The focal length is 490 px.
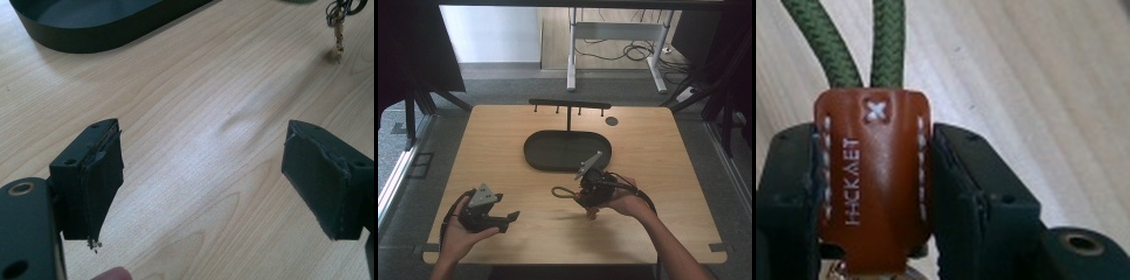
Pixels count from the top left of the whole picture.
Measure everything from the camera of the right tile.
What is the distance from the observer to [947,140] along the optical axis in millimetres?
99

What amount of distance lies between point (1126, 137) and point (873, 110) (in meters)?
0.138

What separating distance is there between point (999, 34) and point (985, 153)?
4.69 inches

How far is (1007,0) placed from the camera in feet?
0.676

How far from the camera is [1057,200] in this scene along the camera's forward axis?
0.647ft

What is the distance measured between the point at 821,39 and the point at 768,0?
0.104 meters

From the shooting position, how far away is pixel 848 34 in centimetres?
19.2

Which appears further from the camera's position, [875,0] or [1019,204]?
[875,0]

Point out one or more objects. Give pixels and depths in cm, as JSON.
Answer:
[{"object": "keychain", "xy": [871, 189], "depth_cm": 9.5}]

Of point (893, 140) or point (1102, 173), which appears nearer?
point (893, 140)

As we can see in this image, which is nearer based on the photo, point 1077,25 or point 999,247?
point 999,247

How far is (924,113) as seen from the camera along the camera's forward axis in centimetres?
10.2

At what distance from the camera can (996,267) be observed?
3.14 inches

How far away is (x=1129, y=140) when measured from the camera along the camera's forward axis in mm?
206

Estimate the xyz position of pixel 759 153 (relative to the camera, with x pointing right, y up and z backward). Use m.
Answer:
(-0.070, -0.005, -0.178)

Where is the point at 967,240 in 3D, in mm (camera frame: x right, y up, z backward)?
(4, -16, -82)

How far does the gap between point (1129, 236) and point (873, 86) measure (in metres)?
0.135

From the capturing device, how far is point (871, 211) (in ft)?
0.311
